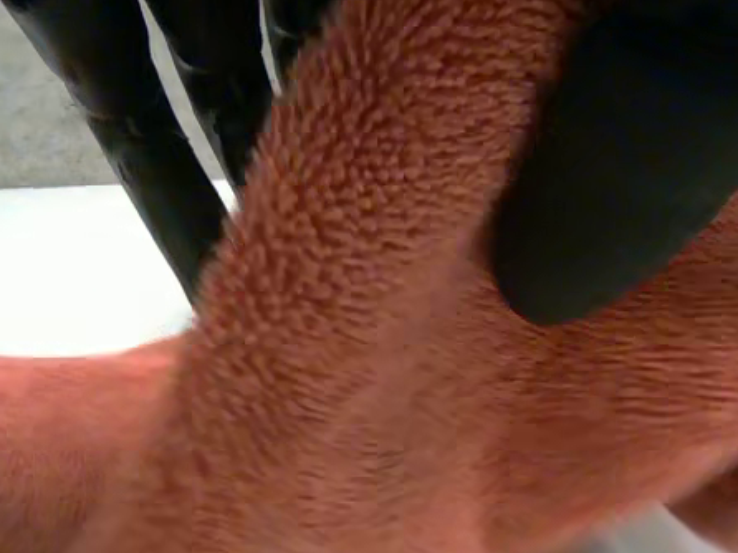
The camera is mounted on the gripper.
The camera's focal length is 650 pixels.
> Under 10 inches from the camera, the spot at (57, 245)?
nope
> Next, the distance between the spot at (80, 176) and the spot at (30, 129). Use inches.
approx. 2.3 inches
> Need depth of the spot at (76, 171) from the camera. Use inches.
approx. 26.2 inches
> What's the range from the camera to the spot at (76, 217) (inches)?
approx. 20.0 inches
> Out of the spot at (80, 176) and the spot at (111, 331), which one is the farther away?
the spot at (80, 176)
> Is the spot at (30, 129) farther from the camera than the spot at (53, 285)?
yep
